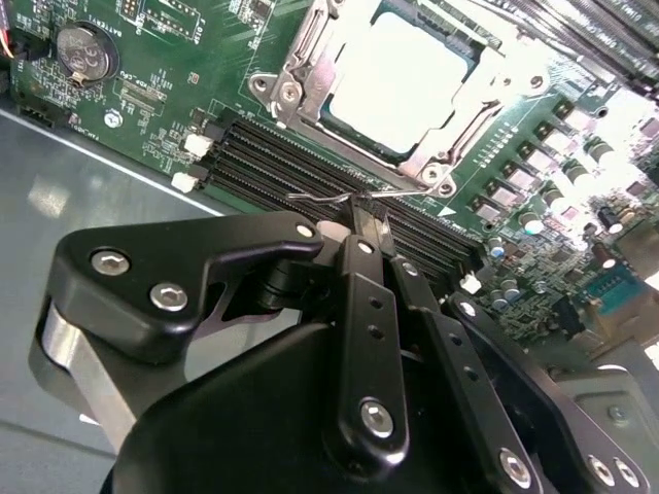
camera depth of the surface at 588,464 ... 0.08 m
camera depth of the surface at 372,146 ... 0.18 m
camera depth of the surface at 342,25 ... 0.14 m
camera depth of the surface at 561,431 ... 0.09 m
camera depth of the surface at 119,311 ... 0.07 m
